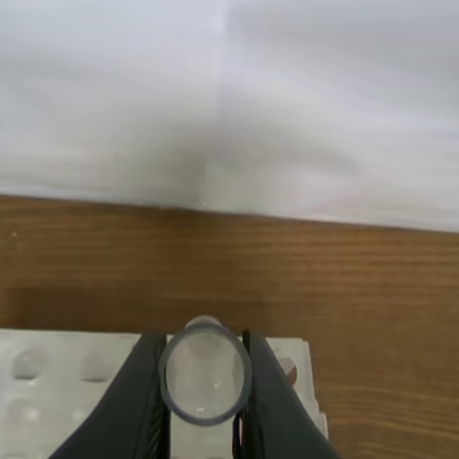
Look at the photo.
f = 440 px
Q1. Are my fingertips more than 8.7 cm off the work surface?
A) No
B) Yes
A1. B)

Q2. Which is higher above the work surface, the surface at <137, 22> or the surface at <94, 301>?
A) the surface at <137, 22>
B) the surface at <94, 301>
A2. A)

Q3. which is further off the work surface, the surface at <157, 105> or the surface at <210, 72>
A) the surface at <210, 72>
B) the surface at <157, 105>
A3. A)

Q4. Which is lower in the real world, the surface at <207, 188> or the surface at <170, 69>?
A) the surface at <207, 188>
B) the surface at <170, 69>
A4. A)

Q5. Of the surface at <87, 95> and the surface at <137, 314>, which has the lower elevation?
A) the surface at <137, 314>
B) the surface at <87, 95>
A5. A)

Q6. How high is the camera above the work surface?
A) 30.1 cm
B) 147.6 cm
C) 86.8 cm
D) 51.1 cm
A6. A)

